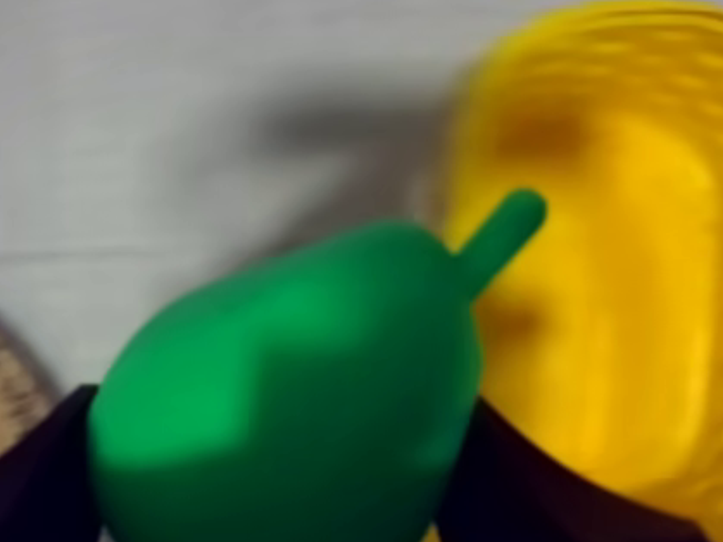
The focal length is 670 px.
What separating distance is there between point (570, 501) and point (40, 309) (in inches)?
12.21

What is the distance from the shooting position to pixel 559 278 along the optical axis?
306mm

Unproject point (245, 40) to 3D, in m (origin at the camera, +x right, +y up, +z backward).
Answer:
(-0.057, 0.117, -0.322)

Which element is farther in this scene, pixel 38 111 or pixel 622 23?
pixel 38 111

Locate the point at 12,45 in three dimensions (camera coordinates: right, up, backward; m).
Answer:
(-0.196, 0.128, -0.328)

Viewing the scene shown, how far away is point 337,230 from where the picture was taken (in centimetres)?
31.6

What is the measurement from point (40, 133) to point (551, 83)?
259 mm

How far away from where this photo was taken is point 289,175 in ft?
1.045

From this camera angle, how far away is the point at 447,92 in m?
0.316

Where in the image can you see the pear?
[285,411]

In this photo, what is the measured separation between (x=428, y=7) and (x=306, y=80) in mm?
73

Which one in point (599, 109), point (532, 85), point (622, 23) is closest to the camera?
point (622, 23)

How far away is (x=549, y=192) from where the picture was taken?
307mm

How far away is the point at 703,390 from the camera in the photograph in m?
0.299

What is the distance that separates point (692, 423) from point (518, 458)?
0.254 metres

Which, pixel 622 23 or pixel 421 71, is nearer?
pixel 622 23

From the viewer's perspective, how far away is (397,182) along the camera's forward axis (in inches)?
12.44

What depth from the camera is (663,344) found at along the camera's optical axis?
30.3 cm
